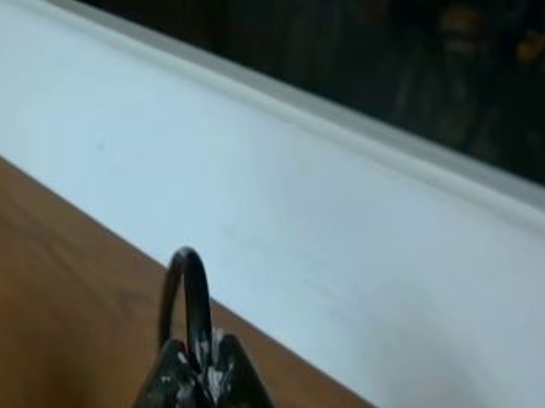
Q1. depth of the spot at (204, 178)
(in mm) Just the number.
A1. 758

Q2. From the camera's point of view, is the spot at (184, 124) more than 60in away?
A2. No.

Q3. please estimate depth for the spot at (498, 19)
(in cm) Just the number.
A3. 53.6

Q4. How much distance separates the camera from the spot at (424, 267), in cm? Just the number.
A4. 63.5

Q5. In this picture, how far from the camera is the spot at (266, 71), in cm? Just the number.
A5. 68.7

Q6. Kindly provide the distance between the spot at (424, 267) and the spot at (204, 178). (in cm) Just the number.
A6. 32.4

